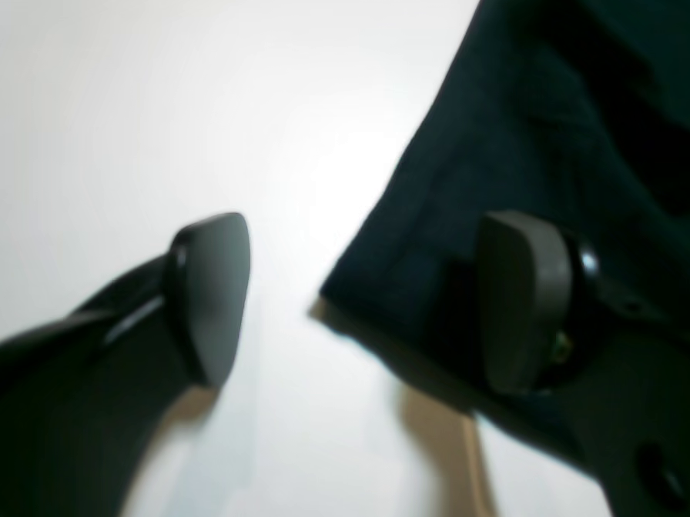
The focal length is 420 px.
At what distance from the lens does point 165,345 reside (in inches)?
3.21

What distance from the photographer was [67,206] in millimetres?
148

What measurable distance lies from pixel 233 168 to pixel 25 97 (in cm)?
8.4

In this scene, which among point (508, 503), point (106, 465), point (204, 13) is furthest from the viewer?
point (204, 13)

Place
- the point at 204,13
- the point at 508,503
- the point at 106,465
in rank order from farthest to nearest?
the point at 204,13 → the point at 508,503 → the point at 106,465

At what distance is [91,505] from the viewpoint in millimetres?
66

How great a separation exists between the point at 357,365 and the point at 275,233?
0.054 meters

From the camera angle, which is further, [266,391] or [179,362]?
[266,391]

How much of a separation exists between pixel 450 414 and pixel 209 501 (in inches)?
2.95

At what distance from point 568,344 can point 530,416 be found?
0.065 m

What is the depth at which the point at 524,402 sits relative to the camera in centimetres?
13.2

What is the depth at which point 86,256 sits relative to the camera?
0.466 ft

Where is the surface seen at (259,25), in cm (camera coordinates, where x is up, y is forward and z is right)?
(10.0, 18.4, -3.7)

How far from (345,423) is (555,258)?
8.2 cm

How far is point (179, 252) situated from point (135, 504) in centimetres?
8.2

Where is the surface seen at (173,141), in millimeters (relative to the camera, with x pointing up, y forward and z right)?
(44, 161, -64)

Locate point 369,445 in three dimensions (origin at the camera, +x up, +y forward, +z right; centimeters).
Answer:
(-5.7, 12.5, 0.7)

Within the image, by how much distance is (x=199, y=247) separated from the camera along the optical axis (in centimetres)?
8.6

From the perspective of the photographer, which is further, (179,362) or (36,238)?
(36,238)

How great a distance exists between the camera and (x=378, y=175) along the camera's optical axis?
0.161 meters

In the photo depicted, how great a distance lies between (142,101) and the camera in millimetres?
166

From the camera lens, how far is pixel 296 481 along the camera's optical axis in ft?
0.395

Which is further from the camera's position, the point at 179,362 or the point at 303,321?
the point at 303,321
